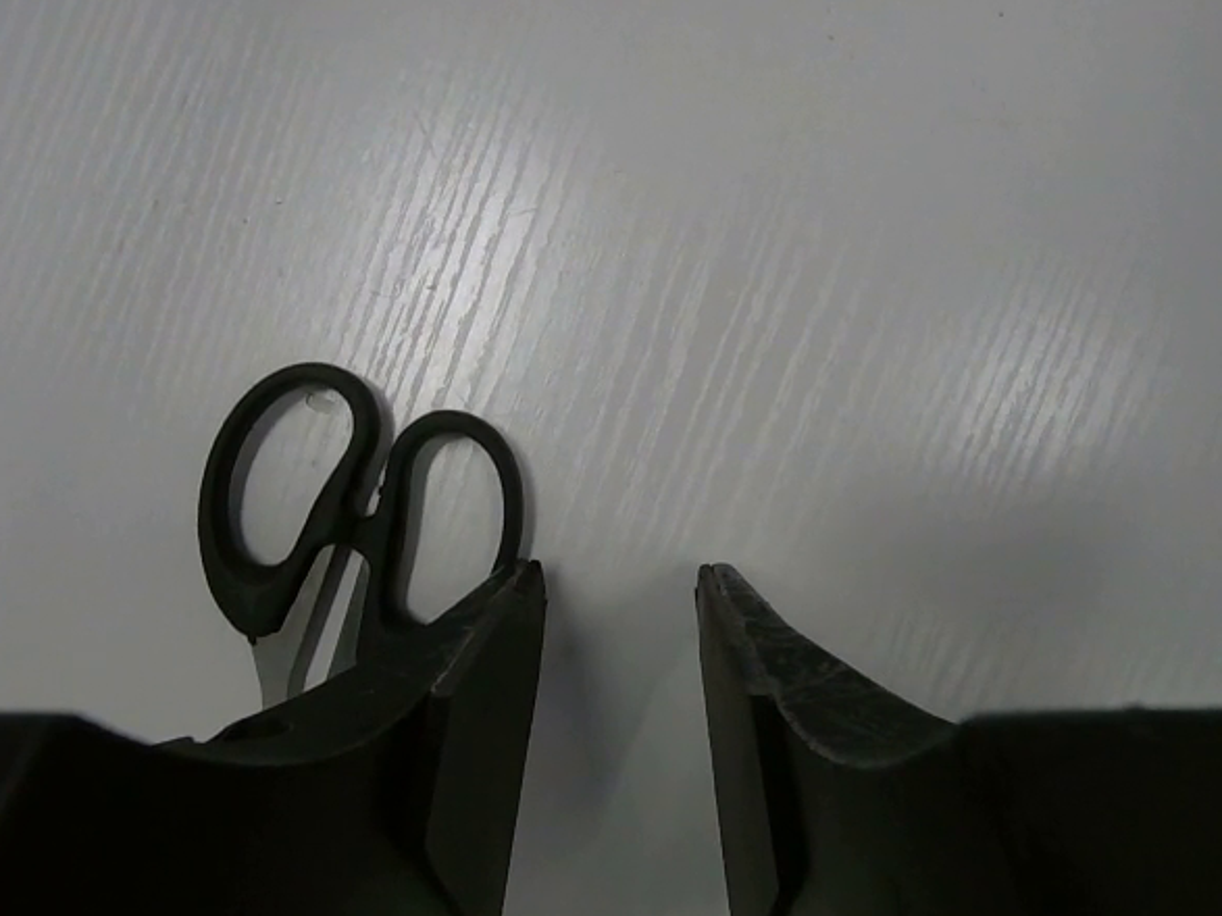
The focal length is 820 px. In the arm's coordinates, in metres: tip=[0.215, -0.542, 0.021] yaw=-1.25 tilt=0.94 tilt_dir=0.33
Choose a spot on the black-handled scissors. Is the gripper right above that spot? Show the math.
Black-handled scissors: at (257, 592)
Going straight down, the gripper lands at: (613, 577)
Gap right in the image ~ -0.062 m
Gap up in the image ~ -0.003 m
Image right, in the arm's axes = (cos(yaw), sin(yaw)) = (cos(-1.25), sin(-1.25)) = (0.315, -0.949)
Image up, in the arm's axes = (-sin(yaw), cos(yaw)) = (0.949, 0.315)
Move = gap right * image right + gap up * image up = -0.062 * (0.315, -0.949) + (-0.003) * (0.949, 0.315) = (-0.022, 0.058) m
Target = tip + move = (0.215, -0.542) + (-0.022, 0.058) = (0.193, -0.484) m
Length of the move = sqrt((-0.022)**2 + 0.058**2) = 0.062 m
Lined up (within 0.02 m)? 0.062 >= 0.02, so no
